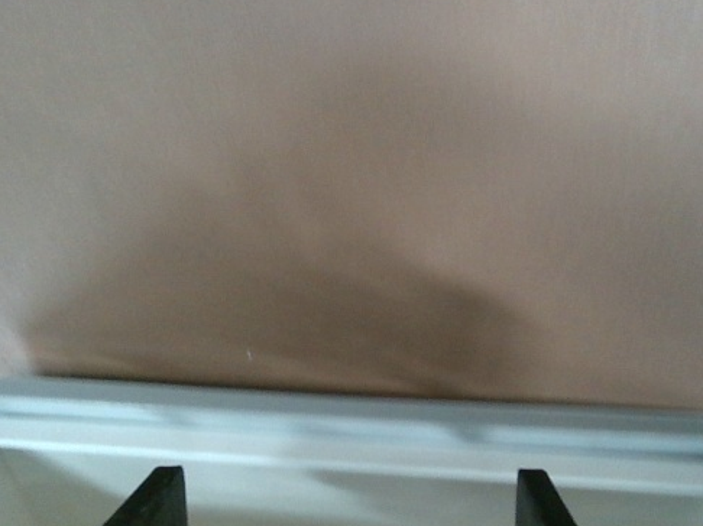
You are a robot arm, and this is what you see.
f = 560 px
Looking at the drawer @ column 353, row 412 and pixel column 482, row 20, what sits nearer the lens is pixel column 482, row 20.
The range from the camera to pixel column 42, row 200 is 0.18 m.
In camera coordinates, pixel column 161, row 330 has a depth of 0.19 m.
Measured from the camera, the farther of pixel column 44, row 393 and pixel column 525, row 0 is pixel column 44, row 393.
Of pixel column 375, row 471 and pixel column 392, row 100, the one farther from the camera is pixel column 375, row 471.
